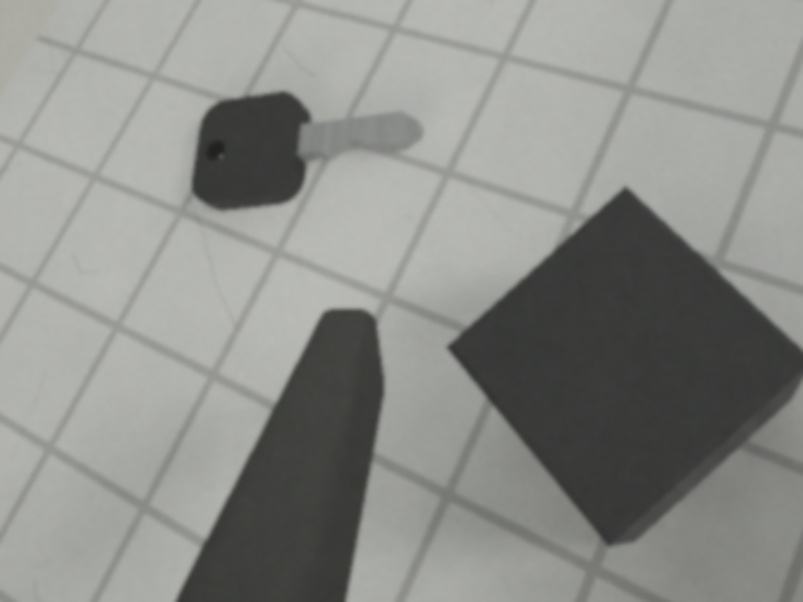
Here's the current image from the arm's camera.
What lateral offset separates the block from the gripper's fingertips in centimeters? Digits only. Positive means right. -0.6
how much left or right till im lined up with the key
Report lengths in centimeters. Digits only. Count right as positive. -5.7
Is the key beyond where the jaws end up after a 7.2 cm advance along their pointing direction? no
